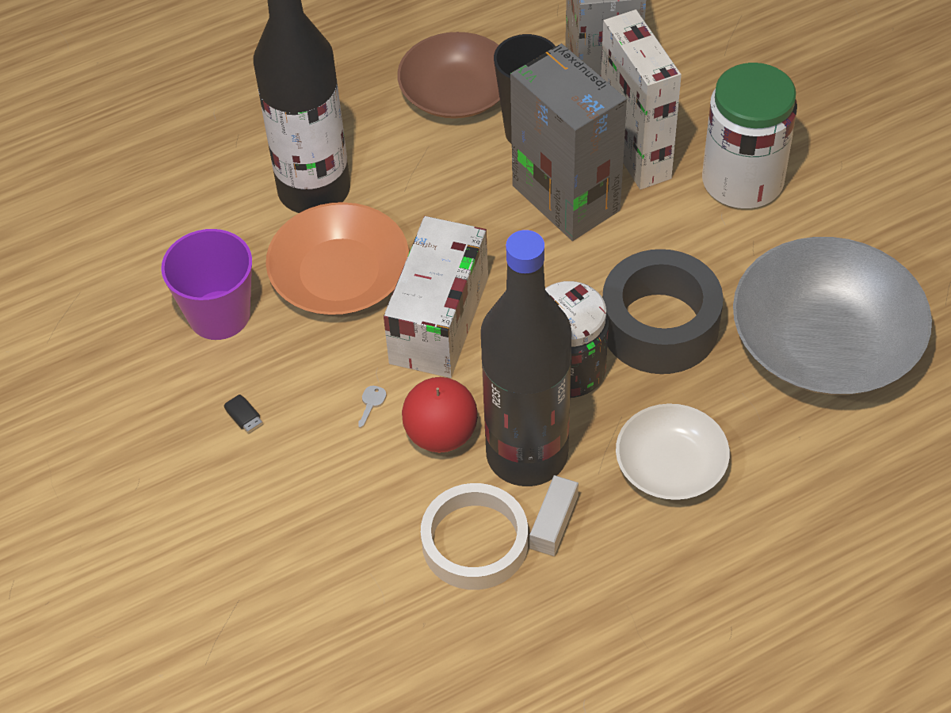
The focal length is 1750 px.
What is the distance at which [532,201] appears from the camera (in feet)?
5.822

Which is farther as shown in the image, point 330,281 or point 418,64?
point 418,64

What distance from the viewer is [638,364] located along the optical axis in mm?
1648

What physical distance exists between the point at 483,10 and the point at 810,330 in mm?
549

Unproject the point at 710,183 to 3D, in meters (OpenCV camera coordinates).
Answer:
(0.237, -0.175, 1.760)

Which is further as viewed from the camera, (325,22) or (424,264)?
(325,22)

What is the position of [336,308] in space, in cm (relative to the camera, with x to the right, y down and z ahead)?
(-13.4, -4.6, 168.8)

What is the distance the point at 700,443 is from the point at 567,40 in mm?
510

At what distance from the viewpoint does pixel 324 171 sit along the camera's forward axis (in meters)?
1.732

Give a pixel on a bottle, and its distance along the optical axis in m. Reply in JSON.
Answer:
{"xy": [526, 371], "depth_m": 1.437}

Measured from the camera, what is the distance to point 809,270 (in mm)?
1695

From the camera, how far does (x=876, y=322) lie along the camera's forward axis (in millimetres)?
1672

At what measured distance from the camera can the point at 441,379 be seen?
1.584 metres

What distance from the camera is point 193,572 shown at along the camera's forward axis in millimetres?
1544

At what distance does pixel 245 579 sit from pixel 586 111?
532 mm

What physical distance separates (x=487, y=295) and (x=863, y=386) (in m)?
0.371

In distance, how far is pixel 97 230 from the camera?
5.823 ft

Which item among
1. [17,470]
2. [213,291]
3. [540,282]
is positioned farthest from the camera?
[213,291]
